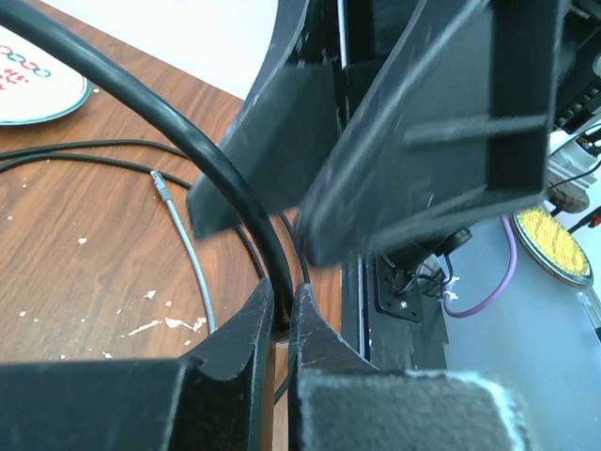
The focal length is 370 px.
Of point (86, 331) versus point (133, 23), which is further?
point (133, 23)

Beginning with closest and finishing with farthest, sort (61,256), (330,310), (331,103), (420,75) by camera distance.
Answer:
1. (420,75)
2. (330,310)
3. (331,103)
4. (61,256)

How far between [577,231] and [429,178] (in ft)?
3.45

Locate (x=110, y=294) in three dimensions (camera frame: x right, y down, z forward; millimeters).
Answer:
(-177, 60, 327)

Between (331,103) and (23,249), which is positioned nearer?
(331,103)

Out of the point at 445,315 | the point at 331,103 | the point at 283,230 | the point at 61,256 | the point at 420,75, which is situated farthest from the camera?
the point at 445,315

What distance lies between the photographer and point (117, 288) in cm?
33.4

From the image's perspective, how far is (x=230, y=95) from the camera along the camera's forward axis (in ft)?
2.04

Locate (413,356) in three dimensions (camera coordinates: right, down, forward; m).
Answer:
(0.130, 0.155, 0.441)

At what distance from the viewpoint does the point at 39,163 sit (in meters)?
0.38

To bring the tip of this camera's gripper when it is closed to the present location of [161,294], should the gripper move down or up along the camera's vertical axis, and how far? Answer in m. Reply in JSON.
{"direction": "down", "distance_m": 0.039}

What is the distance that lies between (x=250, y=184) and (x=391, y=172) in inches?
2.08

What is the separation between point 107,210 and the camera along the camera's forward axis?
377 mm

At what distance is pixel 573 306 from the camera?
68.5 cm

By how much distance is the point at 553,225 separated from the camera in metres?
0.82

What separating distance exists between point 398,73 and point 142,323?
1.043ft

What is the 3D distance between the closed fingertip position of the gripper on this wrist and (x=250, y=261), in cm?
28.1

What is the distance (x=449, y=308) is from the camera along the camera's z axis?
0.51 metres

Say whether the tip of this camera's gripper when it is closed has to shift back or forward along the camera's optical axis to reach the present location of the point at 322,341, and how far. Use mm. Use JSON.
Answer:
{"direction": "back", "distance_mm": 62}

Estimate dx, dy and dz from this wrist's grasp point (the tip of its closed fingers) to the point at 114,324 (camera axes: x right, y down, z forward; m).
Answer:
(-0.158, 0.059, 0.165)

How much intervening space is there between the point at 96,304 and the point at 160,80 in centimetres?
38.0

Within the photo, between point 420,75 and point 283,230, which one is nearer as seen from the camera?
point 420,75

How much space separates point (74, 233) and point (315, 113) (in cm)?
31.2

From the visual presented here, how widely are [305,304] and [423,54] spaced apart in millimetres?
76

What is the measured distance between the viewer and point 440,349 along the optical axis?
469 millimetres

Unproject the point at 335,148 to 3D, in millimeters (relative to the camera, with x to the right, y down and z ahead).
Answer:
(7, -18, 83)

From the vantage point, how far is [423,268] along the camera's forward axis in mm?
536
